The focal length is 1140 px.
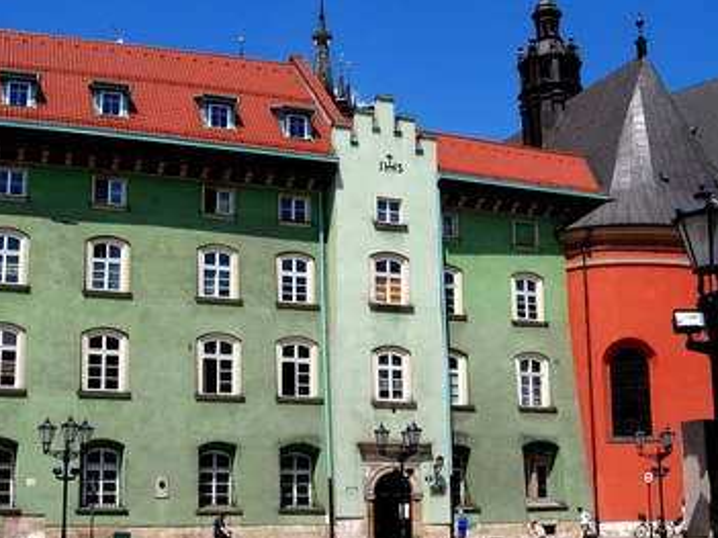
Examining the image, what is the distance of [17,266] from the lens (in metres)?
36.0

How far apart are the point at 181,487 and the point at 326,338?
7.30m

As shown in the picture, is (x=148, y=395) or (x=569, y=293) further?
(x=569, y=293)

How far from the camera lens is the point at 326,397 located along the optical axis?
3895 centimetres

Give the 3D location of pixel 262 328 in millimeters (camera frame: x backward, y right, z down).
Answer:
(-38751, -3288, 2028)

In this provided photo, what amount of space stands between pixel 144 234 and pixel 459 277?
39.4 ft

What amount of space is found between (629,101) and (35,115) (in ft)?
84.3

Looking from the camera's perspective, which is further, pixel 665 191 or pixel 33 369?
pixel 665 191

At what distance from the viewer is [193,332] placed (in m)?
37.6

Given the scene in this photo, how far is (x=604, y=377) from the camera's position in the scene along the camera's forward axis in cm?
4298

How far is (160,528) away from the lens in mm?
35778

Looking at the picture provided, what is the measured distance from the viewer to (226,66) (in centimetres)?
4405

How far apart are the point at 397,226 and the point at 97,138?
36.2ft

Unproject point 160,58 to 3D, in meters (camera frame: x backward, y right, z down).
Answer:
(-42.97, -7.51, -7.97)

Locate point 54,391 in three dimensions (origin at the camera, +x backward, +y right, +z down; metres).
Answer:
(-35.35, -9.60, 3.86)

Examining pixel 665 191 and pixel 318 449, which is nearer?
pixel 318 449

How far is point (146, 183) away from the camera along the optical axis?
38.2 meters

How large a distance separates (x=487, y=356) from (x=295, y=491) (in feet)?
29.5

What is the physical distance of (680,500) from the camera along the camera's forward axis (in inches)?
1641

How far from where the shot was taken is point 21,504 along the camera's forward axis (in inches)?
1348

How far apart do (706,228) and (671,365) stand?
33.7 m
